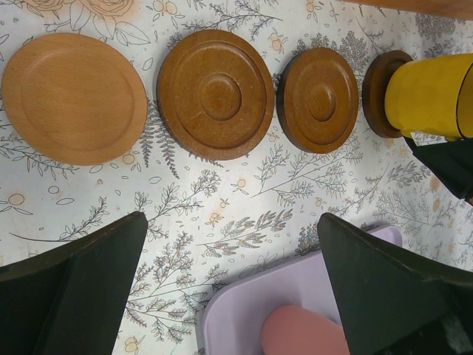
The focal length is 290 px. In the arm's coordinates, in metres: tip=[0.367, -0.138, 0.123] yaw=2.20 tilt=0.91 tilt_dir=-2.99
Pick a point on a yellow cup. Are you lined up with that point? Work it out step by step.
Yellow cup: pixel (429, 92)
Where the gripper would land if lowered vertically: (167, 191)
Offset right in the image ≈ 0.256 m
Offset up in the image ≈ 0.095 m
Image right, in the arm's axes = (cos(yaw), sin(yaw)) = (cos(2.20), sin(2.20)) = (-0.589, 0.808)
Image up, in the arm's axes = (-sin(yaw), cos(yaw)) = (-0.808, -0.589)
Move = offset right × image right + offset up × image up = 0.256 × (-0.589, 0.808) + 0.095 × (-0.808, -0.589) = (-0.228, 0.151) m
Target = tip + move = (0.367, -0.138) + (-0.228, 0.151) = (0.139, 0.013) m
Distance to move = √((-0.228)² + 0.151²) = 0.273 m
Lined up (within 0.02 m)? 0.273 ≥ 0.02, so no
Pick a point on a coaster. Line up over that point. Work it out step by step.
Coaster: pixel (75, 95)
Where the gripper would land if lowered vertically: (167, 191)
Offset right in the image ≈ -0.066 m
Offset up in the image ≈ 0.073 m
Image right, in the arm's axes = (cos(yaw), sin(yaw)) = (cos(2.20), sin(2.20)) = (-0.589, 0.808)
Image up, in the arm's axes = (-sin(yaw), cos(yaw)) = (-0.808, -0.589)
Move = offset right × image right + offset up × image up = -0.066 × (-0.589, 0.808) + 0.073 × (-0.808, -0.589) = (-0.020, -0.096) m
Target = tip + move = (0.367, -0.138) + (-0.020, -0.096) = (0.347, -0.234) m
Distance to move = √((-0.020)² + (-0.096)²) = 0.098 m
Lined up already (within 0.02 m)? 0.098 ≥ 0.02, so no
